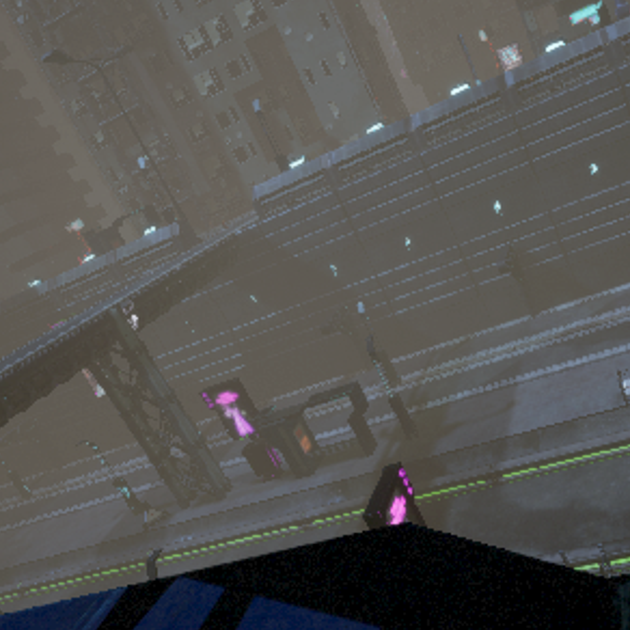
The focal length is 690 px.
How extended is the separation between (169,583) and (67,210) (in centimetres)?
8367

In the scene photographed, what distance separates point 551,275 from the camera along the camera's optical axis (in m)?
41.4

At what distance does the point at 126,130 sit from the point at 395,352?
34.4 m

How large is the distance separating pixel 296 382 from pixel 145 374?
15.5 meters

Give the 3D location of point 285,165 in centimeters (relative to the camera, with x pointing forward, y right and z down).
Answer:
(4797, -150, -983)

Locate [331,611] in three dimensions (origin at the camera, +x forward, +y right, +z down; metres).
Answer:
(1.33, 0.04, 0.58)

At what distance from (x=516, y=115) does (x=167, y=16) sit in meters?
33.1

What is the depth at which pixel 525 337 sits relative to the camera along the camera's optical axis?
39.7 m

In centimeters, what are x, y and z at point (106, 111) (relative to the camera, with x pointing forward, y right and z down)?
(6177, -1622, -1638)

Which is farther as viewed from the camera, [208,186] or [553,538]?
[208,186]

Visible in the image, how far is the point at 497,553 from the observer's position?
4.03 ft

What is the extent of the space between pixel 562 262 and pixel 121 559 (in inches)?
1201

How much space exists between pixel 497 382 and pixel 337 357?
615 inches

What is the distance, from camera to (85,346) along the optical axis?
34731 millimetres

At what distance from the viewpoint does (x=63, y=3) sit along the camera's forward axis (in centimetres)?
6054

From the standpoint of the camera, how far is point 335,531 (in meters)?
32.3

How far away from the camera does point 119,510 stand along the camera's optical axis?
4594cm

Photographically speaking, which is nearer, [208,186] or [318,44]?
[318,44]

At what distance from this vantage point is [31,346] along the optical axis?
114 ft

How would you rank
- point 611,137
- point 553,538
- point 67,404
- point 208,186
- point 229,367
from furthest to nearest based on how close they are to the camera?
point 208,186, point 67,404, point 229,367, point 611,137, point 553,538

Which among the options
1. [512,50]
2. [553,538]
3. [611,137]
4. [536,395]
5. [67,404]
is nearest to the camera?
[553,538]

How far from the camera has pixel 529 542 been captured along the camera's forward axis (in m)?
24.4

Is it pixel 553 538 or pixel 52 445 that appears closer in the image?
pixel 553 538
